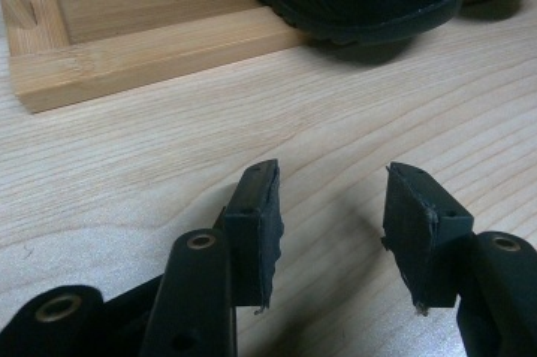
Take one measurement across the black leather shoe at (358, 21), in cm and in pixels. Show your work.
Real span ≈ 6.7 cm
Edge pixels: (286, 21), (445, 21)
Span in pixels = 445 − 286 = 159 px
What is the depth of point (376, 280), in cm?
10.4
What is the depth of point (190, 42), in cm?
13.5
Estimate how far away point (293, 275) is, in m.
0.102
